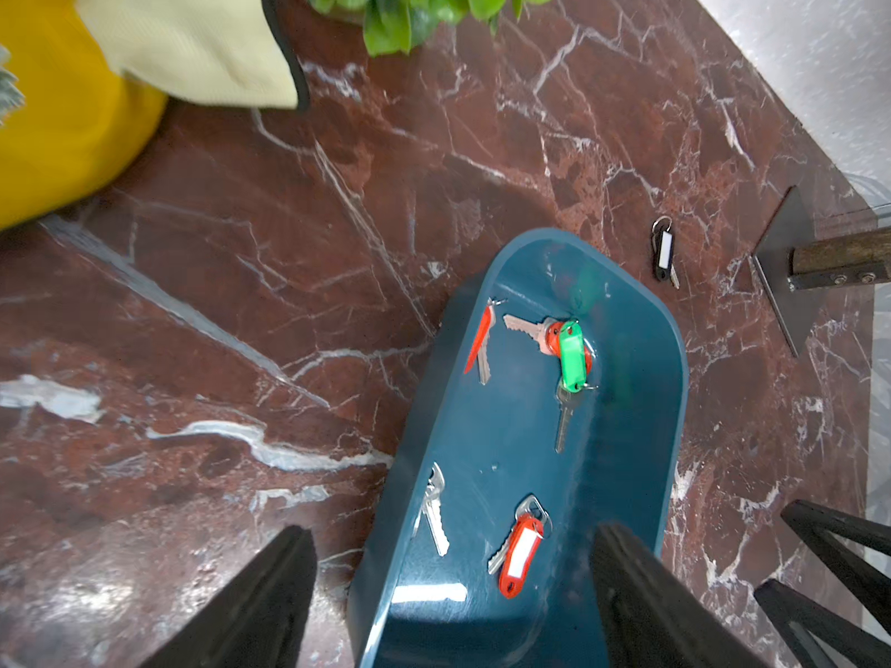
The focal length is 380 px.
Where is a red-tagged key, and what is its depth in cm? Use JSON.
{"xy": [527, 536], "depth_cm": 24.7}
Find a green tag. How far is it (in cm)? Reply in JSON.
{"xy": [571, 339], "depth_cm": 27.1}
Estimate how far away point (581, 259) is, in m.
0.209
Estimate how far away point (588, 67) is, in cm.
30.7
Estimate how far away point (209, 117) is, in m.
0.181
